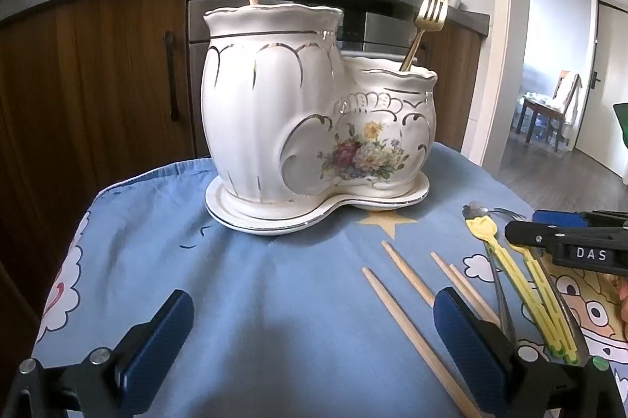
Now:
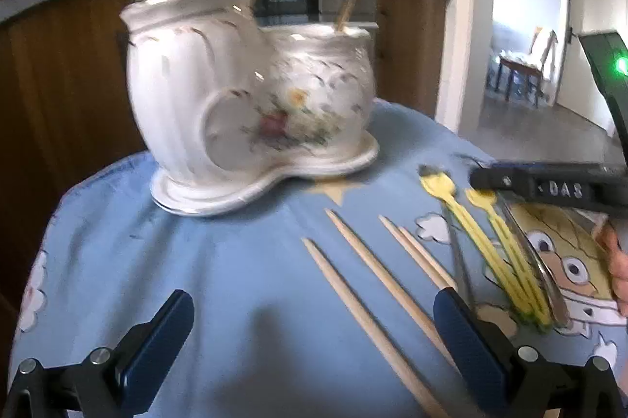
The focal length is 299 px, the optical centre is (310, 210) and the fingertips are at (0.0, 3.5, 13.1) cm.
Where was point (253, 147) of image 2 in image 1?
[324, 174]
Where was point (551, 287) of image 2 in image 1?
[574, 327]
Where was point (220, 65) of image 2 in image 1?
[309, 88]
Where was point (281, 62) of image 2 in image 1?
[360, 94]
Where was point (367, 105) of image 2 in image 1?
[429, 145]
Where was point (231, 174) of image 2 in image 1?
[298, 196]
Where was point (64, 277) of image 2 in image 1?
[102, 278]
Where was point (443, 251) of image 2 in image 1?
[488, 289]
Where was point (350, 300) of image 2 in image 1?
[412, 332]
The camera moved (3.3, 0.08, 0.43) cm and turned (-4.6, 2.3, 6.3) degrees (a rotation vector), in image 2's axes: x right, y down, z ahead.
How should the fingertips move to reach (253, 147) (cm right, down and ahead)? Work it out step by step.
Match in image 1: (324, 174)
Lens distortion: small
With the camera's turn undone = (324, 174) rotated by (4.6, -2.3, -6.3) degrees = (307, 149)
Disparity in x = 307 − 253 = 54 px
Pixels from centre = 307 − 310 = -3 px
Depth = (focal length × move right − pixels from centre × move ahead) ÷ disparity = (299 × 3.3 − (-3) × 0.43) ÷ 54 = (986.7 − (-1.29)) ÷ 54 = 987.99 ÷ 54 = 18.3 cm
Right of the camera ≈ -3.6 cm
Down from the camera ≈ -4.0 cm
Offset = (right, down, depth) − fingertips = (-3.6, -4.0, 18.3) − (0.0, 3.5, 13.1) = (-3.6, -7.5, 5.2) cm
Between the fingers? no
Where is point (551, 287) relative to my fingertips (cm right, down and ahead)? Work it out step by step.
Match in image 1: (574, 327)
Lens distortion: too large to triangulate
Depth by eye ≈ 14.1 cm
Right of the camera ≈ 15.5 cm
Down from the camera ≈ 5.0 cm
Offset = (right, down, depth) − fingertips = (15.5, 5.0, 14.1) − (0.0, 3.5, 13.1) = (15.5, 1.5, 1.0) cm
Between the fingers? no
